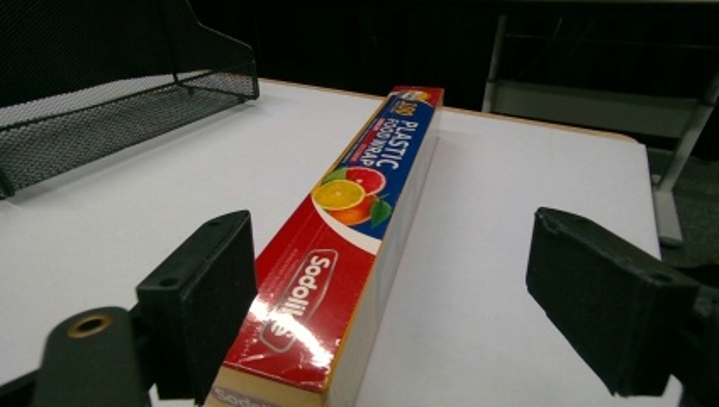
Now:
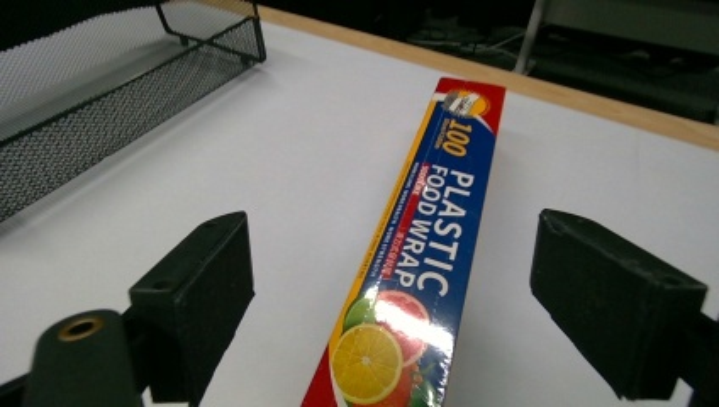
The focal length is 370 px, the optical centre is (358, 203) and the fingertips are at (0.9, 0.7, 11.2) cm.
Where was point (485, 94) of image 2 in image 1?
[427, 91]
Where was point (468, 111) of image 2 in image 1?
[415, 98]
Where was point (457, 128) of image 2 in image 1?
[406, 104]
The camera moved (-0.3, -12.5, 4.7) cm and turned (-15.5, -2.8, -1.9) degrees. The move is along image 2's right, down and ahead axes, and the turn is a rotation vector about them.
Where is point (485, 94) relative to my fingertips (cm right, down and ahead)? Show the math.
In image 1: (427, 91)
Lens distortion: small
With the camera's turn undone = (427, 91) rotated by (15.5, 2.8, 1.9) degrees = (463, -30)
Shift in y = -30 - 94 = -124 px
Pixels from centre = -30 - 203 = -233 px
Depth = (focal length * move down - pixels from centre * move ahead) / shift = (370 * (-12.5) - (-233) * 4.7) / (-124) = (-4625 - (-1095.1)) / (-124) = -3529.9 / (-124) = 28.5 cm
Right of the camera = (x - centre x) * depth / focal length = (485 - 358) * 28.5 / 370 = 9.8 cm
Down from the camera = (y - centre y) * depth / focal length = (94 - 203) * 28.5 / 370 = -8.4 cm
From the fingertips = (right, down, depth) - fingertips = (9.8, -8.4, 28.5) - (0.9, 0.7, 11.2) = (8.9, -9.1, 17.3) cm
Is that point where the fingertips would close? no
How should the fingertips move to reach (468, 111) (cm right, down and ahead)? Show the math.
In image 1: (415, 98)
Lens distortion: small
With the camera's turn undone = (415, 98) rotated by (15.5, 2.8, 1.9) degrees = (448, -21)
Shift in y = -21 - 111 = -132 px
Pixels from centre = -21 - 203 = -224 px
Depth = (focal length * move down - pixels from centre * move ahead) / shift = (370 * (-12.5) - (-224) * 4.7) / (-132) = (-4625 - (-1052.8)) / (-132) = -3572.2 / (-132) = 27.1 cm
Right of the camera = (x - centre x) * depth / focal length = (468 - 358) * 27.1 / 370 = 8.1 cm
Down from the camera = (y - centre y) * depth / focal length = (111 - 203) * 27.1 / 370 = -6.7 cm
From the fingertips = (right, down, depth) - fingertips = (8.1, -6.7, 27.1) - (0.9, 0.7, 11.2) = (7.2, -7.4, 15.9) cm
Is that point where the fingertips would close? no
